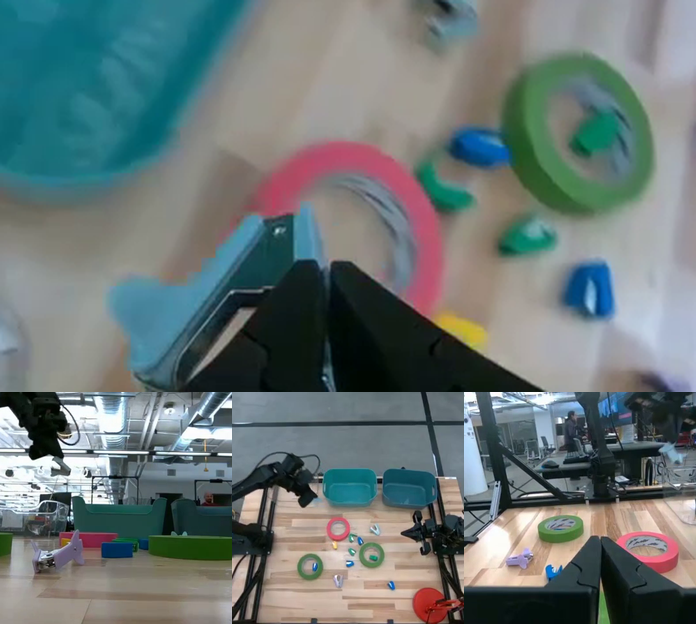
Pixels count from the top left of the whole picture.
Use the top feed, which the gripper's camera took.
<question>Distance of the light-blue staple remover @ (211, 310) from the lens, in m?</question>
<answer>0.122 m from the camera.</answer>
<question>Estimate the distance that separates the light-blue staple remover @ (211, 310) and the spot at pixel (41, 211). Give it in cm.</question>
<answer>It's about 19.8 cm.</answer>
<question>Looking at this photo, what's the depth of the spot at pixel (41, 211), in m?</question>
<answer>I'd say 0.274 m.</answer>
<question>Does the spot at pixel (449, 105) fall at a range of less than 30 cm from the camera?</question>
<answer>Nope</answer>
